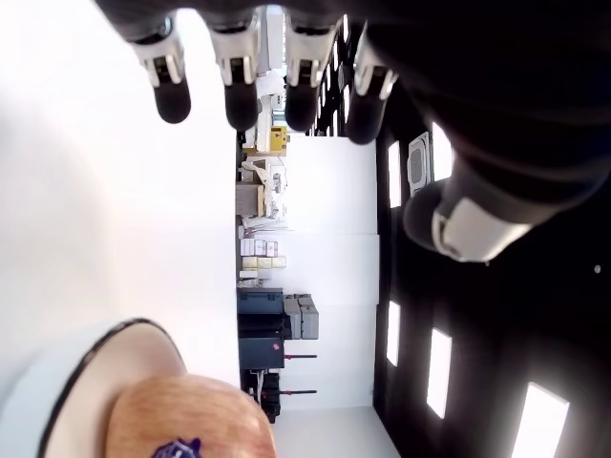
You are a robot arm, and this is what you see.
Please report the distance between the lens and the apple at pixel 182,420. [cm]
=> 11.2 centimeters
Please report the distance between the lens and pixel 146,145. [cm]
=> 22.0 centimeters
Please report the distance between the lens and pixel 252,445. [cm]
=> 11.6 centimeters
